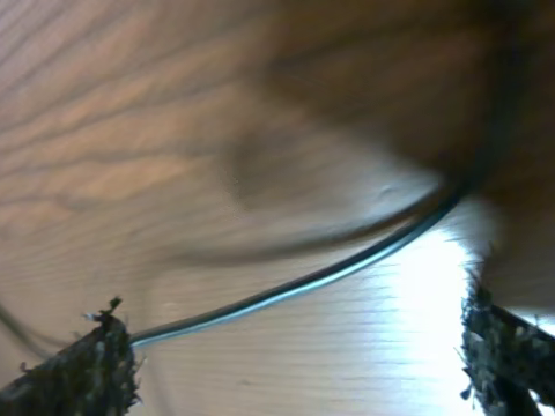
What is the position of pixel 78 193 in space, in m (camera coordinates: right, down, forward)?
(-0.093, -0.007, 0.176)

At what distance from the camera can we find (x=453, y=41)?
0.271 ft

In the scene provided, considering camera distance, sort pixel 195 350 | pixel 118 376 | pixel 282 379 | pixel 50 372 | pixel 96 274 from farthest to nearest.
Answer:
pixel 96 274 > pixel 195 350 > pixel 282 379 > pixel 118 376 > pixel 50 372

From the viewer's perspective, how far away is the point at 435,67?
0.283 ft

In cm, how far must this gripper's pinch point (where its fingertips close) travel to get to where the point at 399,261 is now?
4.0

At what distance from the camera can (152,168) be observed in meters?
0.14

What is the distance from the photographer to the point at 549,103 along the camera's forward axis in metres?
0.08

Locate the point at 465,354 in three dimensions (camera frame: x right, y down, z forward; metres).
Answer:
(0.042, 0.033, 0.082)

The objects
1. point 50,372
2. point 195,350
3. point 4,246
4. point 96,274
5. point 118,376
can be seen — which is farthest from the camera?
point 4,246

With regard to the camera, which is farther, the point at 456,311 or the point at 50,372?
the point at 456,311

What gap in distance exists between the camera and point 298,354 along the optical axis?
13.9 centimetres

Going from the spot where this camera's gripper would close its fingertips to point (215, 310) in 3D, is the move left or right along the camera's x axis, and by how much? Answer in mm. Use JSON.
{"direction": "left", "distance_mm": 27}

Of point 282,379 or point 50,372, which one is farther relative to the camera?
point 282,379

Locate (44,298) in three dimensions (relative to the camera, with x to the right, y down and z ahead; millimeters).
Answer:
(-142, 56, 231)

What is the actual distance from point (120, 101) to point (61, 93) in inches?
1.39

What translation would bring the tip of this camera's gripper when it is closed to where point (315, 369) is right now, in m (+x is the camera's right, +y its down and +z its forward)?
(0.012, 0.025, 0.043)

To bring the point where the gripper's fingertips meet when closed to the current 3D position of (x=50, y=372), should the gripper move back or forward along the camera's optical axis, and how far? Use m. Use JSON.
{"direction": "back", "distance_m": 0.025}

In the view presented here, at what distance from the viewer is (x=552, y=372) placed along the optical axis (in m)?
0.07

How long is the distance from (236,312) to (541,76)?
123 mm

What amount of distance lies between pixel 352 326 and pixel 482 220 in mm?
55

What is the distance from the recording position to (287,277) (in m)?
0.13

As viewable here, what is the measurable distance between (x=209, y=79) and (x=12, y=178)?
0.15m

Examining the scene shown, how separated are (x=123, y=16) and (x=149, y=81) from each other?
0.89 inches

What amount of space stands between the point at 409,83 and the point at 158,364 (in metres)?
0.17

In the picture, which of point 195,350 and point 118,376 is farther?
point 195,350

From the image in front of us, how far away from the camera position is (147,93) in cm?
13.4

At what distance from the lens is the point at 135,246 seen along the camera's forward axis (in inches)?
6.58
